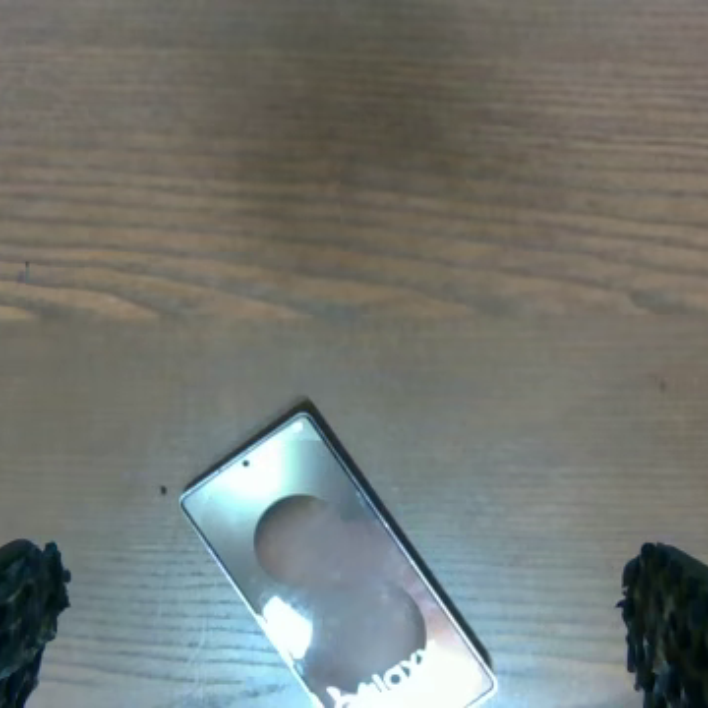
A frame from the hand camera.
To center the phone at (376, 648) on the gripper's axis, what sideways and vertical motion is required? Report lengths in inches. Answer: It's 0.6 in to the right and 7.4 in down.
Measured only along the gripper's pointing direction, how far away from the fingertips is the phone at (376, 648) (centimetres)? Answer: Looks like 14.1 cm.
